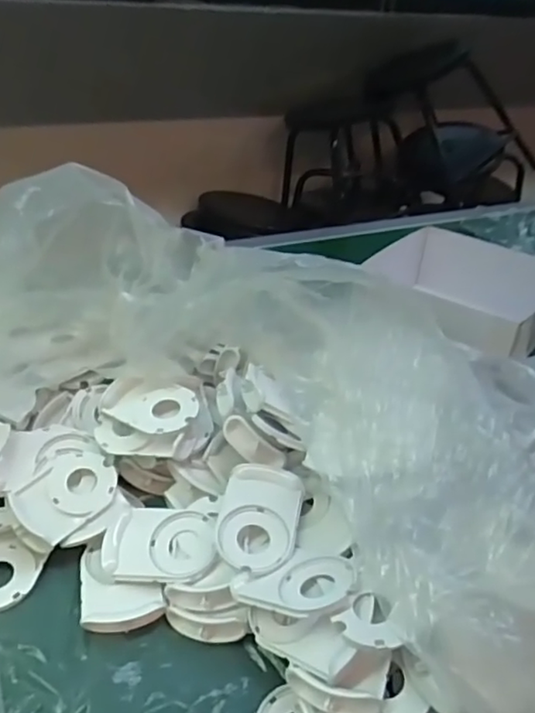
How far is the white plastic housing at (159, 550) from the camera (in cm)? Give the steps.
Opposite edges: (101, 545), (216, 545)
Real span ≈ 8.4 cm
Span in pixels = 216 - 101 = 115 px
Focal length ≈ 600 px
Distance = focal length · real span / span in pixels = 600 · 8.4 / 115 = 43.8 cm
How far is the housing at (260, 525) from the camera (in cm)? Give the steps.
Opposite edges: (272, 467), (252, 572)
Real span ≈ 7.8 cm
Span in pixels = √((272 - 252)² + (572 - 467)²) = 107 px
Distance = focal length · real span / span in pixels = 600 · 7.8 / 107 = 43.7 cm
